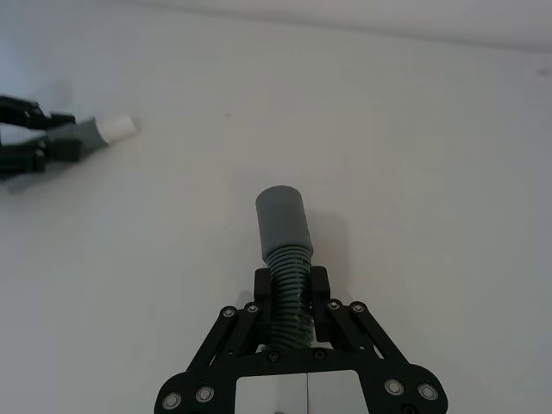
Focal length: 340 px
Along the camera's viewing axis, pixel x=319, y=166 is 25 cm out.
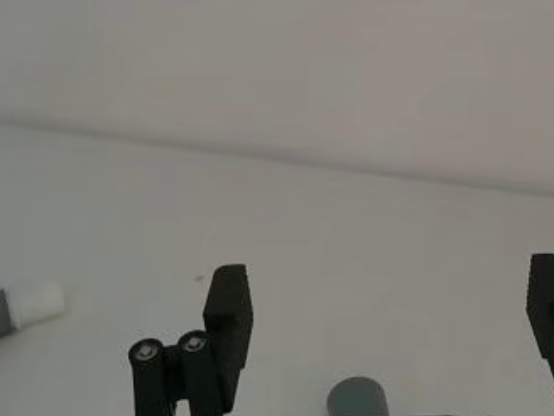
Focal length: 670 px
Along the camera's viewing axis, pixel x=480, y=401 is 33 cm out.
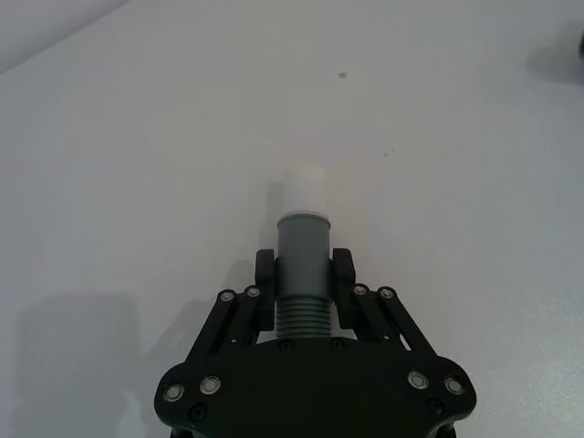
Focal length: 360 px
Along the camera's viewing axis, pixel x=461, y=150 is 21 cm out.
